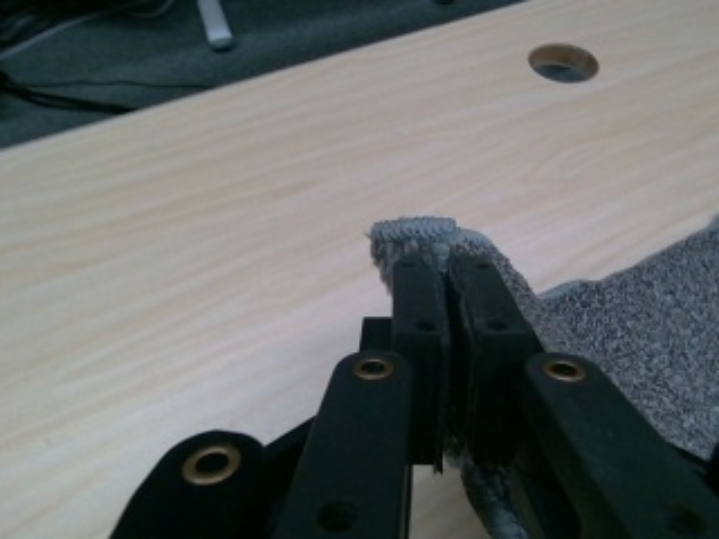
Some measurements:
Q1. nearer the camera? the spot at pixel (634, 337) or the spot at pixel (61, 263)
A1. the spot at pixel (634, 337)

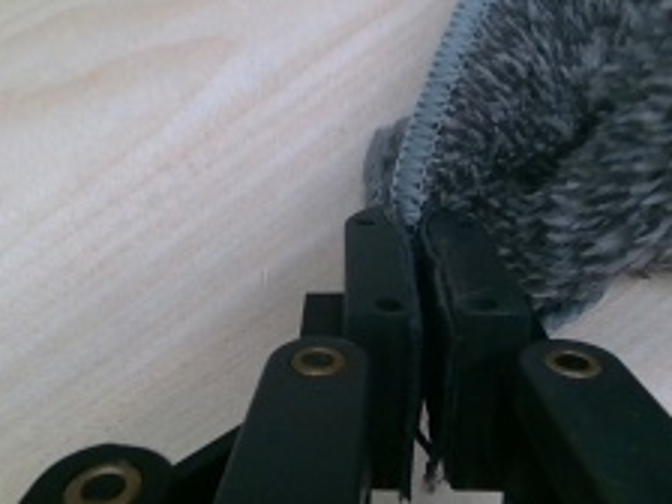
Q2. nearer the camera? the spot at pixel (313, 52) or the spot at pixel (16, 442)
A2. the spot at pixel (16, 442)

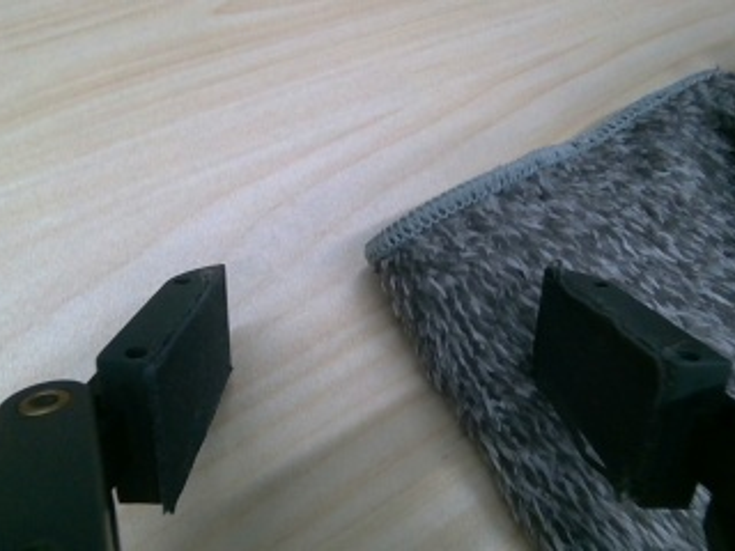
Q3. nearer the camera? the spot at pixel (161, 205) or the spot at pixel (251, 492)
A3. the spot at pixel (251, 492)

